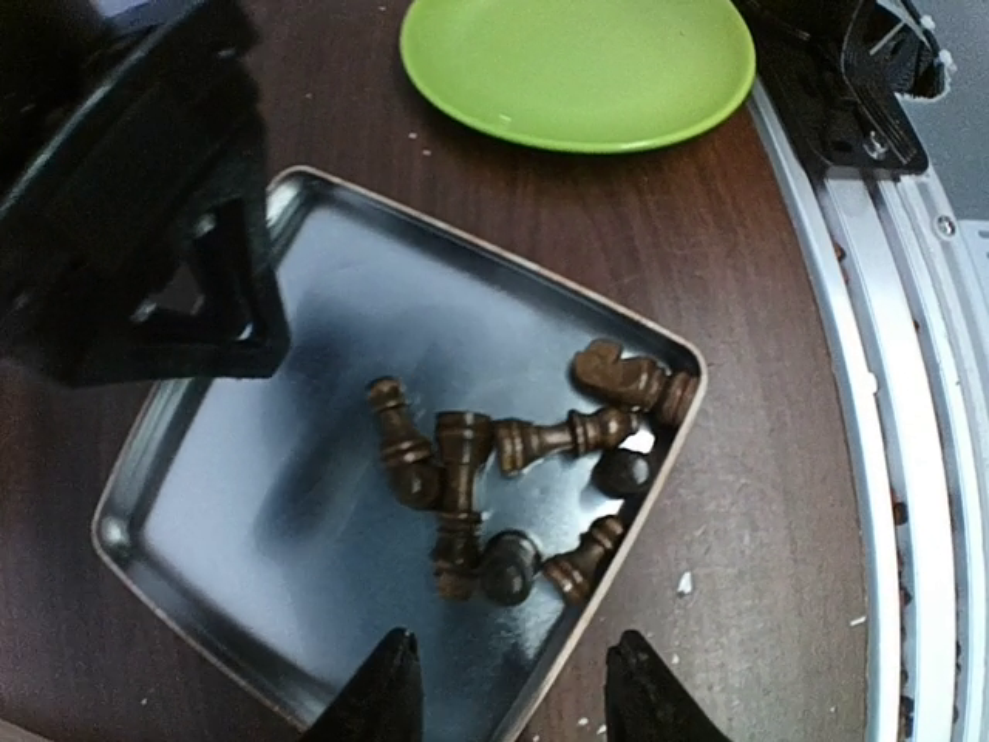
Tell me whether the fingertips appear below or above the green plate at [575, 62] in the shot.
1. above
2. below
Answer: 2
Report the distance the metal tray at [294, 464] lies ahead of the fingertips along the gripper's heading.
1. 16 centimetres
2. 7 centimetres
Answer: 2
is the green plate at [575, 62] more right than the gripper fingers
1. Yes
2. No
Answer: 1
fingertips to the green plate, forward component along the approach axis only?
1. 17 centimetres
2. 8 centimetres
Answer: 1
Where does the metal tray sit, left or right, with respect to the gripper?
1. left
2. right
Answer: 1
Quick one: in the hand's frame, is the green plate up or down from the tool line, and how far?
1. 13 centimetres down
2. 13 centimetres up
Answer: 2
